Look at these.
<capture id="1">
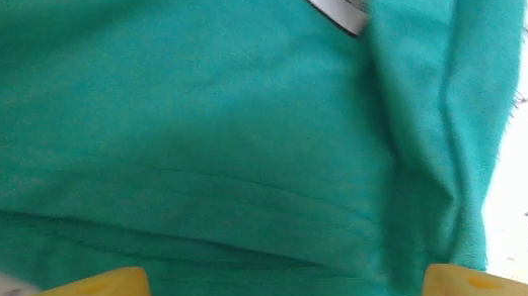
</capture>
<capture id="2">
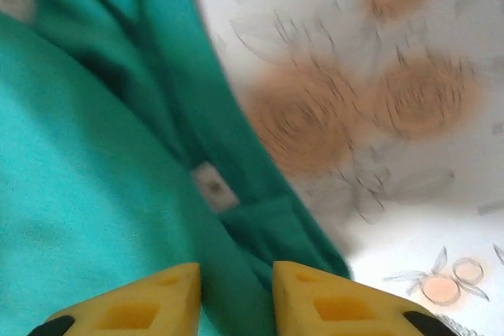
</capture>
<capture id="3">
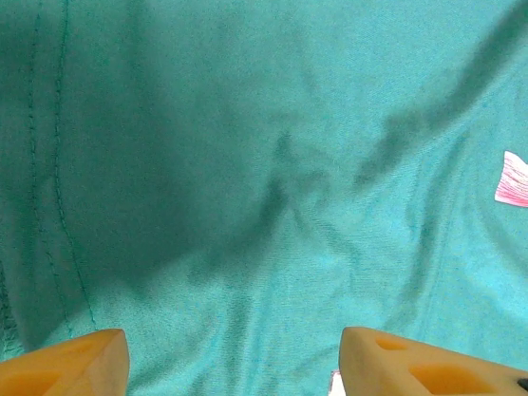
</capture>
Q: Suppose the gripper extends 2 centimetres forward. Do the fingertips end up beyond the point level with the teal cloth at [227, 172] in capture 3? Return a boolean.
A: False
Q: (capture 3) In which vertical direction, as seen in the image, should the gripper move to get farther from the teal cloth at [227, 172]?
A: down
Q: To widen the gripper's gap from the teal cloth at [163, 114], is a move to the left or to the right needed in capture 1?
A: right
